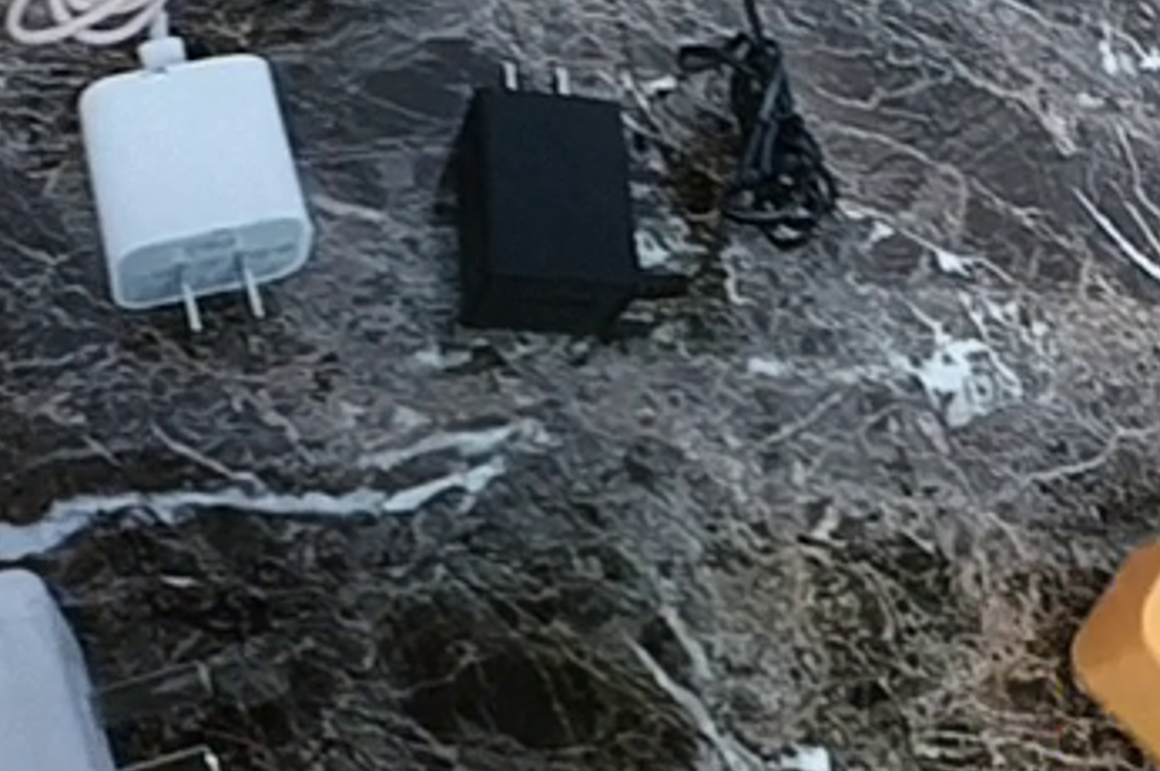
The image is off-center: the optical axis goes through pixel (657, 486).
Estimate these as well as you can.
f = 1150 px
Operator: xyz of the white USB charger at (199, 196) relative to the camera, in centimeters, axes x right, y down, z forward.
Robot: (-8.9, -5.7, 20.7)
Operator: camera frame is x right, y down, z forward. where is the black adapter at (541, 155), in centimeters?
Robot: (-2.5, -7.1, 23.9)
